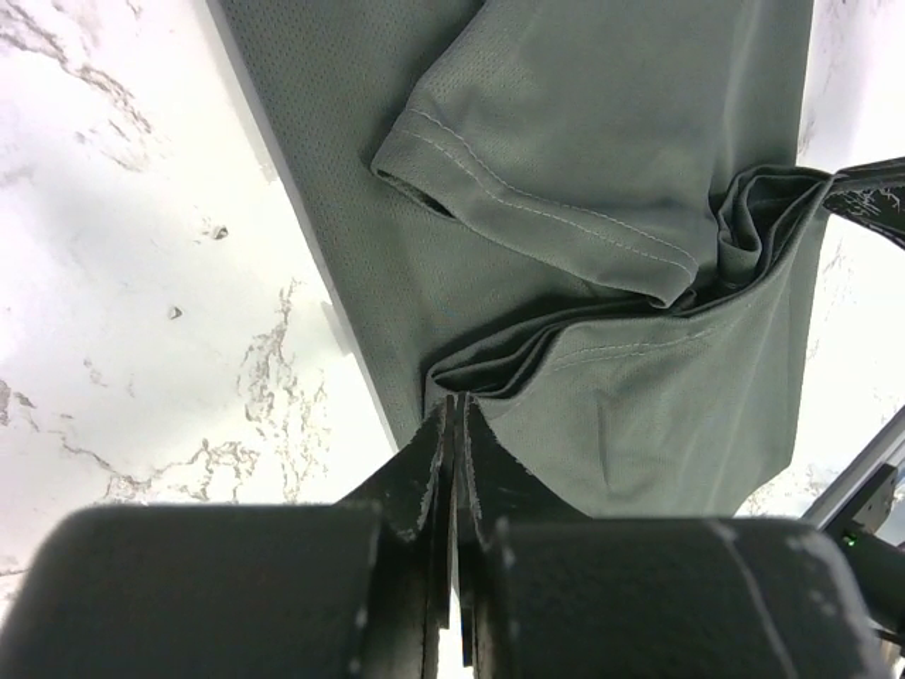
Can you tell how far the grey cloth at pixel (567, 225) is from the camera?
=> about 16.7 cm
What's the sideways correction so the jaws line up with the grey cloth?
=> right 3.4 cm
